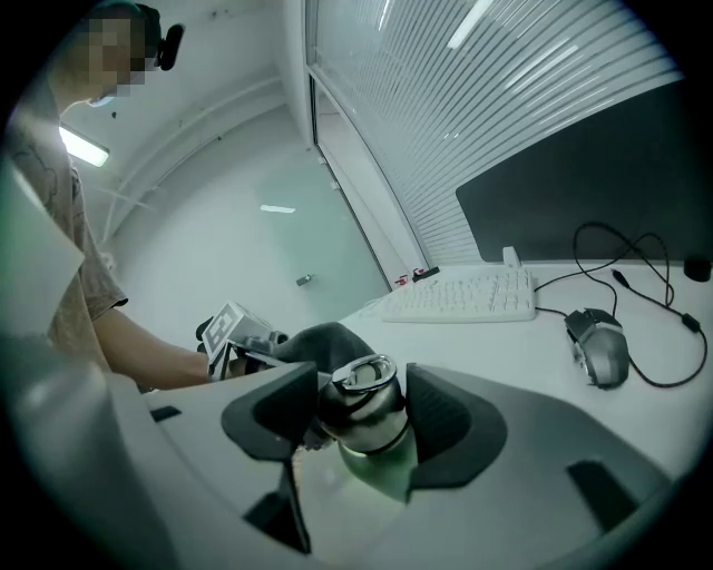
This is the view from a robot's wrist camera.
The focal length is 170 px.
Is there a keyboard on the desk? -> Yes, there is a white keyboard on the desk.
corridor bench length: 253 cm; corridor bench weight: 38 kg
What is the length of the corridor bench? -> The corridor bench is 253 cm long.
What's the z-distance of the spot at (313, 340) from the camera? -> 14.4 cm
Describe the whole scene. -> A gripper with dark jaws is around a shiny-topped container above a white desk with a keyboard, a mouse and a dark screen. A person in a short-sleeved top stands on the left, wearing something dark on their head. Behind them are pale walls and a panel of slatted or striped glass.
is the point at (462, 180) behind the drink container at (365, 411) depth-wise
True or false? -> True
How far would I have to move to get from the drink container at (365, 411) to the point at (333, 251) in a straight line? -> 173.4 cm
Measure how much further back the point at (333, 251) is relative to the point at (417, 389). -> 166.1 cm
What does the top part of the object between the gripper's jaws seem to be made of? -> It seems to be made of shiny metal.
